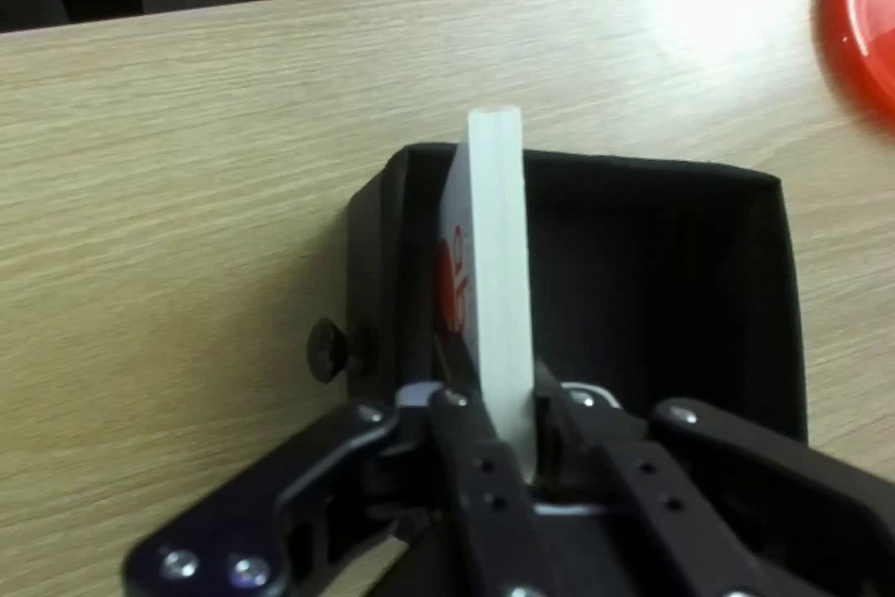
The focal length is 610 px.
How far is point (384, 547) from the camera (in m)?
0.25
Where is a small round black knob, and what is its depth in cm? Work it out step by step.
Location: (327, 350)
Edge pixels: (328, 318), (328, 383)
Size in pixels = 383 - 318 = 65 px
Physical size ≈ 2.3 cm
Depth = focal length * physical size / size in pixels = 610 * 2.3 / 65 = 21.6 cm
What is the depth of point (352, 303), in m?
0.24
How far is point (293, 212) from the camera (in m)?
0.26
